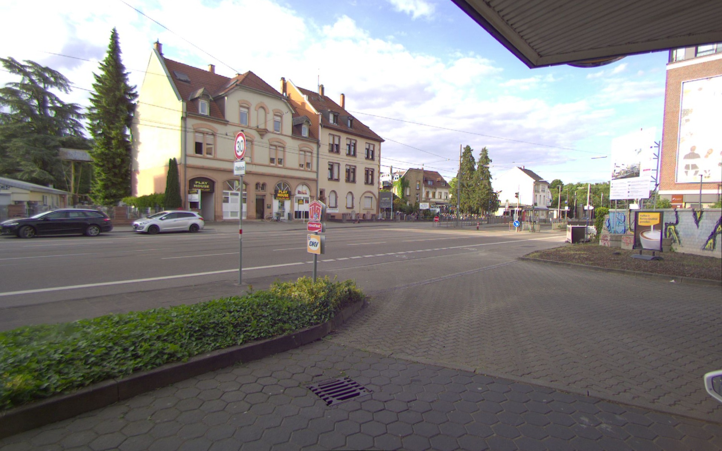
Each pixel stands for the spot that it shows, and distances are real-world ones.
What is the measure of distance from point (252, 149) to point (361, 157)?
17145mm

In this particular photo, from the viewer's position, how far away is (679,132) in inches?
1263

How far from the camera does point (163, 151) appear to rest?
113 feet

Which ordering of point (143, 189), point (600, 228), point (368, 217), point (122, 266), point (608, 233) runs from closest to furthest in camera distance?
point (122, 266), point (608, 233), point (600, 228), point (143, 189), point (368, 217)

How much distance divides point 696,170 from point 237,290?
3918 cm

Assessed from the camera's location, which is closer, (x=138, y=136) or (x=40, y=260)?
(x=40, y=260)

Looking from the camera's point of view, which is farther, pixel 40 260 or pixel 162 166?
pixel 162 166

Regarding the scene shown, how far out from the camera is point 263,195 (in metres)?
39.3

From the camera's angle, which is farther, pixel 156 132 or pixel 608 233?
pixel 156 132

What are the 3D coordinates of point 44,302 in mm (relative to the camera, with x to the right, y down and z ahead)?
(-5478, 1219, 6350)

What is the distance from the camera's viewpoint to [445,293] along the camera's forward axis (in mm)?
7810

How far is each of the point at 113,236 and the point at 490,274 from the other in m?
18.9

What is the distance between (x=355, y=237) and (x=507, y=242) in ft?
28.0

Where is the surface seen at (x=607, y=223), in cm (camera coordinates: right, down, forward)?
(1406, -29, 2135)

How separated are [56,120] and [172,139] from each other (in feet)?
159

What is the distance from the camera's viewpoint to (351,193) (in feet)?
163

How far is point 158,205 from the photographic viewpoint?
3161 cm

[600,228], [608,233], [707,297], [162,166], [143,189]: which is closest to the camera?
[707,297]

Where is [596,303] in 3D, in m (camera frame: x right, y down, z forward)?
(4.18, 1.29, 6.64)

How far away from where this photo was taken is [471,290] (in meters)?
8.05

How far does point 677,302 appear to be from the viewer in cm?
652

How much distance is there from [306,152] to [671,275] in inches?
1526

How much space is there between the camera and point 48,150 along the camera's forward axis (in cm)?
5975
